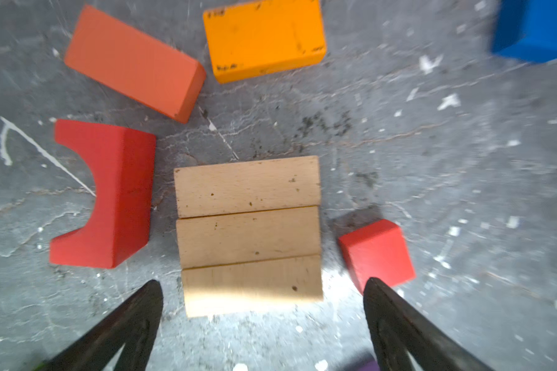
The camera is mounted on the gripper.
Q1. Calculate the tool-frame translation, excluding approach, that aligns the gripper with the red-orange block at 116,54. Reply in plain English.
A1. It needs 7.0 cm to the left and 9.1 cm up.

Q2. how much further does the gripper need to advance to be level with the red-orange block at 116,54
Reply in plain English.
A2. I'd say 5.4 cm.

